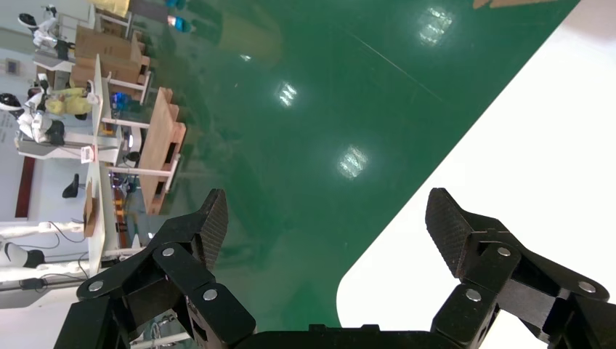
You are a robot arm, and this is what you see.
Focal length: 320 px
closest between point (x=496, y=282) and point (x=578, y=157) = point (x=496, y=282)
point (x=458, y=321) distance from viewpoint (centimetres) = 7.5
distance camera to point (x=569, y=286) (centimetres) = 9.1
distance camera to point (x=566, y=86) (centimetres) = 24.0
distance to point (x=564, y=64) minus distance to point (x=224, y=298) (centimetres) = 15.7
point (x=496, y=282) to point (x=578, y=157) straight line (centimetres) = 21.1
